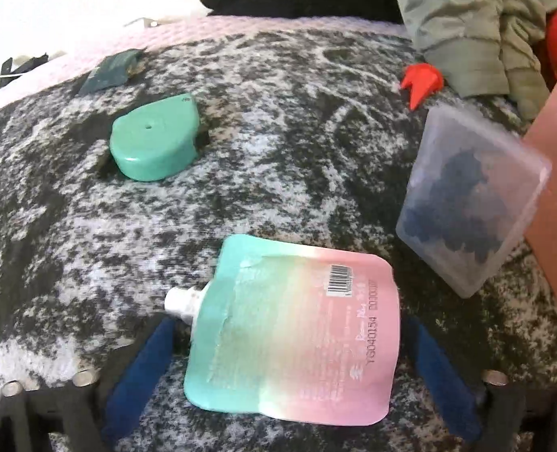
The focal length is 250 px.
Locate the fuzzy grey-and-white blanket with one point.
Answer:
[274, 118]

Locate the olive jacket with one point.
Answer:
(479, 25)

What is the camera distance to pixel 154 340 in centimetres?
8.0

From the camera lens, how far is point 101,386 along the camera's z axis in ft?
0.177

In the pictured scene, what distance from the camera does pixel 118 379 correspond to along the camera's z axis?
59 mm

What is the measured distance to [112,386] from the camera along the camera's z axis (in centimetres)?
5.6

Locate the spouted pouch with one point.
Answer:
(294, 343)

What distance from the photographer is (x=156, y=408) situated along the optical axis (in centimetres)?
8.3
